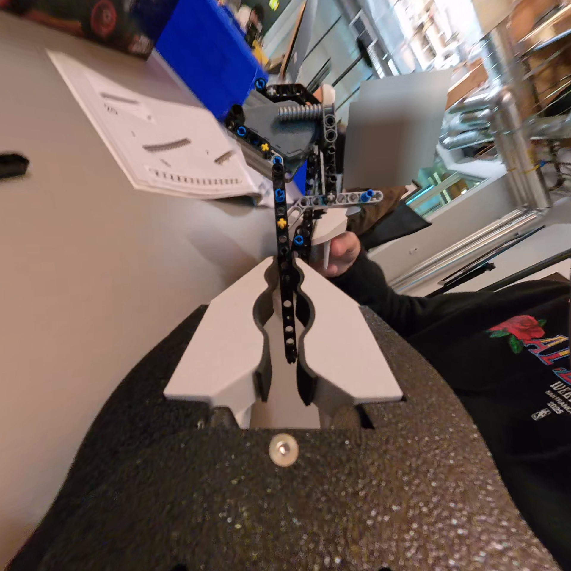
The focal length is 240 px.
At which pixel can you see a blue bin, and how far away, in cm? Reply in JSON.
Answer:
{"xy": [207, 52], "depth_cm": 36.4}

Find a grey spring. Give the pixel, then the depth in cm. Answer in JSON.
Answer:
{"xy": [301, 111], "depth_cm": 13.1}

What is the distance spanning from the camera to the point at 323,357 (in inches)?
2.94

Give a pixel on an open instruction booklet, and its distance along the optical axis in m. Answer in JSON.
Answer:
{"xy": [154, 139], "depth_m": 0.233}

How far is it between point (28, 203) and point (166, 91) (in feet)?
0.979

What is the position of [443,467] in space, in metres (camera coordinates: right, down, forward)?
(0.033, 0.038, 0.051)

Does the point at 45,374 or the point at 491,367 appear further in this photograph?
the point at 491,367

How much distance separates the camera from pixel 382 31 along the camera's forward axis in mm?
4347

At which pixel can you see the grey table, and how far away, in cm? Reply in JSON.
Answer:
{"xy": [92, 262], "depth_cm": 12.8}

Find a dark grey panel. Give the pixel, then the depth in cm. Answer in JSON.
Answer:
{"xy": [284, 136], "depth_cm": 13.5}

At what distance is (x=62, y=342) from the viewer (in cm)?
10.0

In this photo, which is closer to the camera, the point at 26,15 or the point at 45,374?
the point at 45,374

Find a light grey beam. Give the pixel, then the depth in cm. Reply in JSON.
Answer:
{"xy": [336, 199], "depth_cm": 14.6}

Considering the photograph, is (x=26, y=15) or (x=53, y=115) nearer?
(x=53, y=115)

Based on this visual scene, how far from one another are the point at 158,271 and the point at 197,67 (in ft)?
1.325

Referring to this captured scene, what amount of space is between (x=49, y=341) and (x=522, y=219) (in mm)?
4555

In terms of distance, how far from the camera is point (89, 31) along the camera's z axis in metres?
0.228

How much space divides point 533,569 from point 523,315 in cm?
36.5

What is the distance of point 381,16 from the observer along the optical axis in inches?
164.88

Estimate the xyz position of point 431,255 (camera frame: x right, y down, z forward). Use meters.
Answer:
(2.391, -0.493, 3.910)

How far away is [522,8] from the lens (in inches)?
103.94

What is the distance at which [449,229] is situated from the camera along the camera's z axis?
371.2 cm

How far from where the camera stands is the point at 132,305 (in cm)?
13.2
